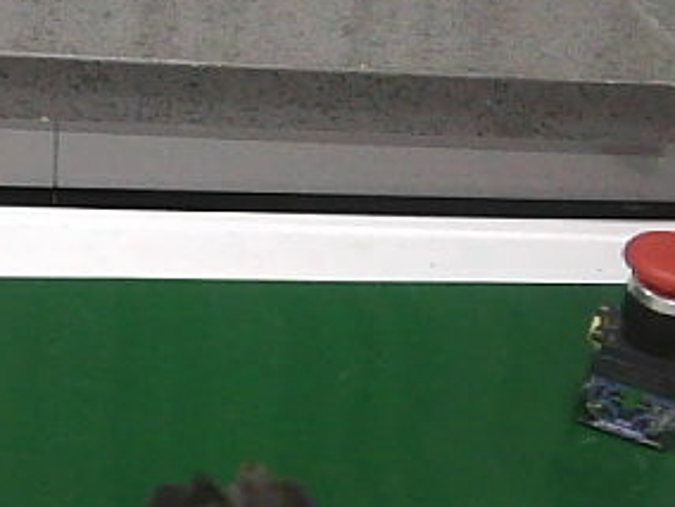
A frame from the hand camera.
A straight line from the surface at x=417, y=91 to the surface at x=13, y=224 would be 9.4 inches long.
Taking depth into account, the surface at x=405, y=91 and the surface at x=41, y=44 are 7.9 inches apart.
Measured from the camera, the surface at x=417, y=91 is 26.0 inches away.
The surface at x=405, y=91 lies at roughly 26.0 inches from the camera.
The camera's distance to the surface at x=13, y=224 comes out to 25.4 inches.
